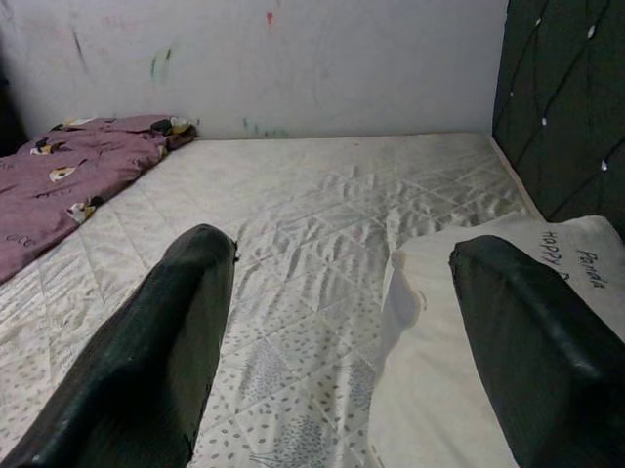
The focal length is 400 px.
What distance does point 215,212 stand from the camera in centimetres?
100.1

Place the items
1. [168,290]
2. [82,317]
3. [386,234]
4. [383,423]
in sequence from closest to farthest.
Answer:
[168,290] < [383,423] < [82,317] < [386,234]

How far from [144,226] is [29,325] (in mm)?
331

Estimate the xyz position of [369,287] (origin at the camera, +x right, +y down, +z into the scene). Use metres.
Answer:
(0.103, 0.100, 0.710)

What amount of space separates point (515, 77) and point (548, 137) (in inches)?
12.05

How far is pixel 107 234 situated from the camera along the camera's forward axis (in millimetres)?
958

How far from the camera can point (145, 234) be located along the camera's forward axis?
0.939 meters

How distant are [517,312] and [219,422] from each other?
1.695ft

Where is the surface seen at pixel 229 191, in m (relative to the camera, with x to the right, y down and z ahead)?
(-0.227, -0.108, 1.095)

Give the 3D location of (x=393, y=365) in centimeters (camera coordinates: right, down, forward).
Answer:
(8.5, 14.1, 41.8)

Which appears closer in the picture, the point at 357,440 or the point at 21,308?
the point at 357,440

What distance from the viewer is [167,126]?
1.406 metres

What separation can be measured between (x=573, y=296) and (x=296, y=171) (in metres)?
1.116

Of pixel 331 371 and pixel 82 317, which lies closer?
pixel 331 371

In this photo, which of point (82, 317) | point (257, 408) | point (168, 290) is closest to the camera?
point (168, 290)

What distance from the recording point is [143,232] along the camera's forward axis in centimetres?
95.0

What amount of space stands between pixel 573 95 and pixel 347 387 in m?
0.635

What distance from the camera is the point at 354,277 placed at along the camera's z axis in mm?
734

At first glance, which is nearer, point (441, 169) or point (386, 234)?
point (386, 234)

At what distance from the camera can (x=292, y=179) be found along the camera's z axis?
44.20 inches

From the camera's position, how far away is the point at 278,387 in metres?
0.548

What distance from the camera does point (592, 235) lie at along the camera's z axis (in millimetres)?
530

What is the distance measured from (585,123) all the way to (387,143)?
26.14 inches
